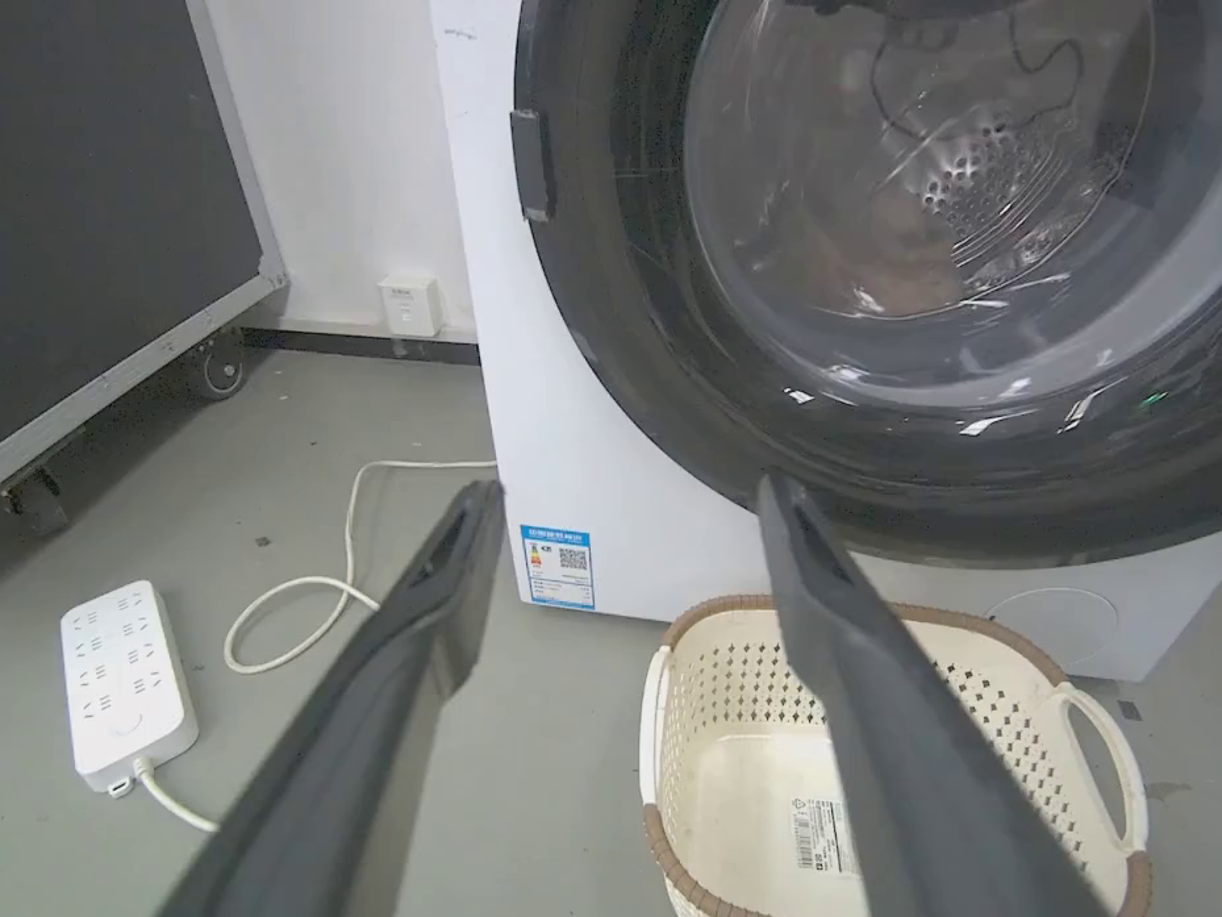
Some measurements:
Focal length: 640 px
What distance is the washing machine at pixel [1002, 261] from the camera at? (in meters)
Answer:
0.428
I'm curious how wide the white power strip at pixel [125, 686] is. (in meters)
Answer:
0.107
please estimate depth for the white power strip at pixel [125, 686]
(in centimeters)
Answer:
61.9
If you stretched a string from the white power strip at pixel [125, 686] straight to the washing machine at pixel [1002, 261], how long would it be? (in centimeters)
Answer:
85.6
